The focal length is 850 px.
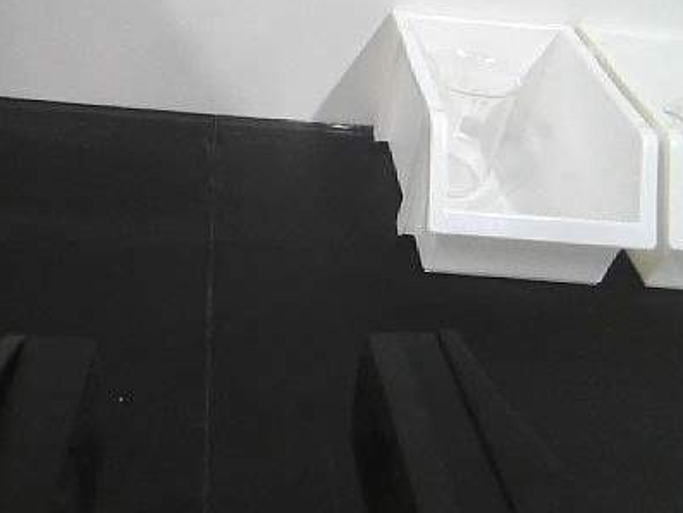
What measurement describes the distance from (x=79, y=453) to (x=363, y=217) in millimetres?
571

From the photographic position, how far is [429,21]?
0.713 metres

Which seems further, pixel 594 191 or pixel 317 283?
pixel 594 191

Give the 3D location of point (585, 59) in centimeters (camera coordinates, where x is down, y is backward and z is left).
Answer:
(-15.6, -68.6, -19.1)

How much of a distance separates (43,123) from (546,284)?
42.2 cm

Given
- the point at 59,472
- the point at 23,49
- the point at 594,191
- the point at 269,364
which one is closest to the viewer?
the point at 59,472

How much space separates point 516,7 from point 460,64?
6.7cm

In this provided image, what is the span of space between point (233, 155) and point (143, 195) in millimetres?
96

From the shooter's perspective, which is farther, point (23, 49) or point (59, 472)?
point (23, 49)

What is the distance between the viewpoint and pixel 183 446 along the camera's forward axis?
46.6cm

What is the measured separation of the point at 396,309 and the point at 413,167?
109mm

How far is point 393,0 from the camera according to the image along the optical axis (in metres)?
0.706

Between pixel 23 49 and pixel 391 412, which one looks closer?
pixel 391 412

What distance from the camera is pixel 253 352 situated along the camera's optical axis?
20.93 inches

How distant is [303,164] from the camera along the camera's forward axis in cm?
70.7

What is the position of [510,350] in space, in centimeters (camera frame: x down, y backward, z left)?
(5.9, -57.3, -10.7)

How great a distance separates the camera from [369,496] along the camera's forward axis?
0.363 feet

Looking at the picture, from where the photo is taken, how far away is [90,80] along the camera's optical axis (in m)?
0.718

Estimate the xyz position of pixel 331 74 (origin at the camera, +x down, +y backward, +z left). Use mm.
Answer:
(-160, -743, 8)

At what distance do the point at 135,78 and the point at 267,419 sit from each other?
0.365 m

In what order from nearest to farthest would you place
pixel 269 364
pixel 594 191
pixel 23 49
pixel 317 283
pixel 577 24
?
pixel 269 364
pixel 317 283
pixel 594 191
pixel 23 49
pixel 577 24

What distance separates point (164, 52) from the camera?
2.330ft

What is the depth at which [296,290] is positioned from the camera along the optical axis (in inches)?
22.93
